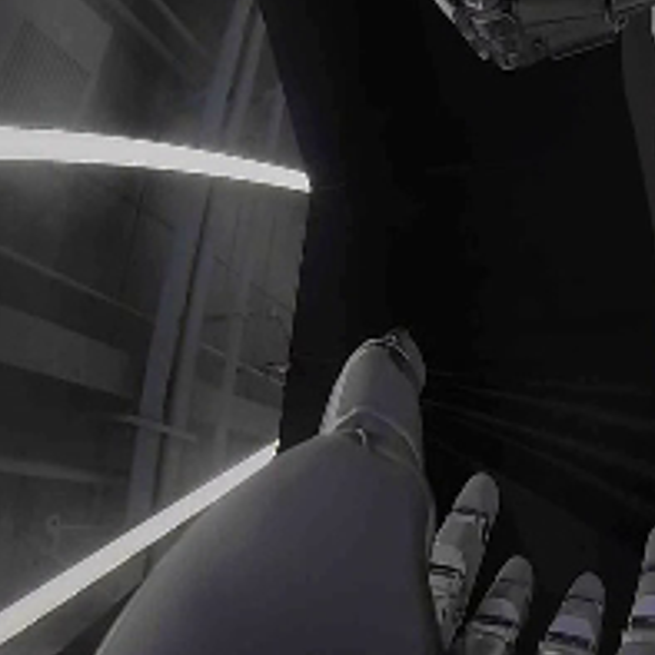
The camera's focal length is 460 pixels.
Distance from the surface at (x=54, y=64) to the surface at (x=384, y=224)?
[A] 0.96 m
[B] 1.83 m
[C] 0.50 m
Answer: [B]
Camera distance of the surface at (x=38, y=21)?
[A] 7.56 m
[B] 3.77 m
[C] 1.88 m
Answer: [C]
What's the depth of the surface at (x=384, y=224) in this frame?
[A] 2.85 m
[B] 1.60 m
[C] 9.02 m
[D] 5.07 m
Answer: [B]
